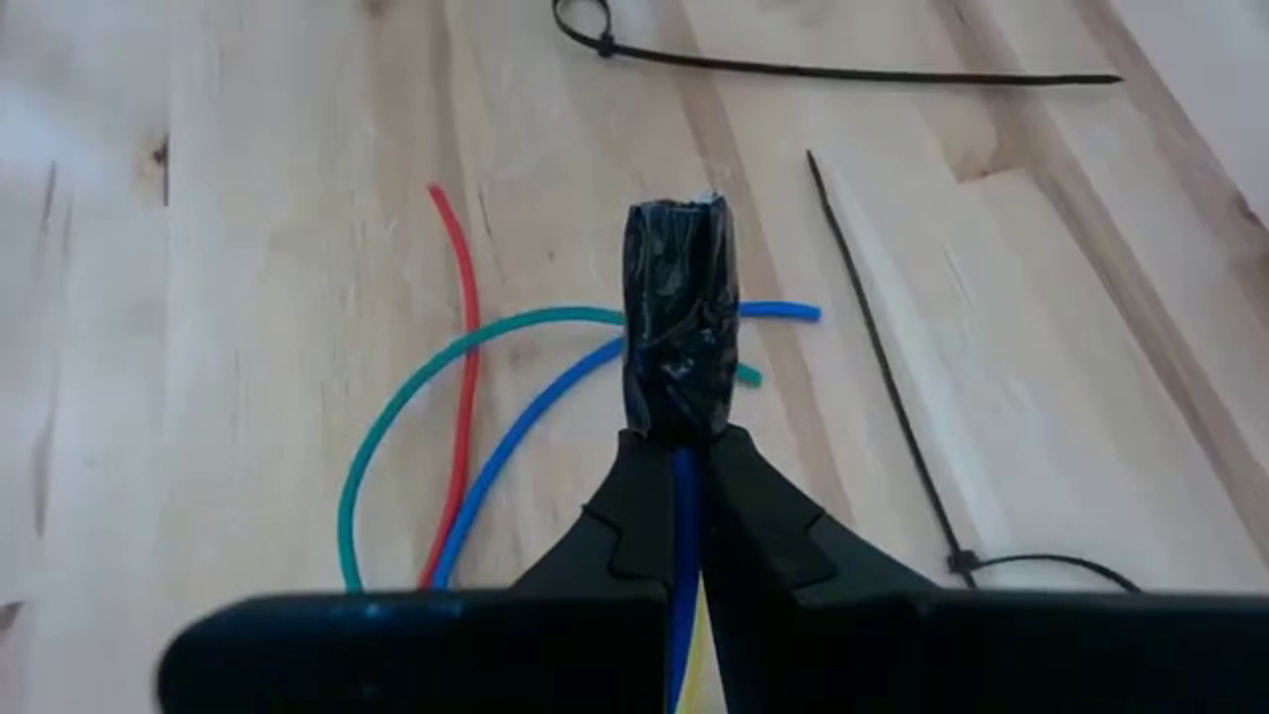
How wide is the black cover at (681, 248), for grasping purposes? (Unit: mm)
17 mm
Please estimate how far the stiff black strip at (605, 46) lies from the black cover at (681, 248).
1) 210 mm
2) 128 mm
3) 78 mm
1
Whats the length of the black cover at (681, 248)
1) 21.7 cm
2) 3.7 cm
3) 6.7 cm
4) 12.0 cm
2
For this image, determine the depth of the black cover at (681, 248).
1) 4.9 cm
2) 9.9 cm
2
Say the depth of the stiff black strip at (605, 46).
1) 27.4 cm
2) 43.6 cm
1
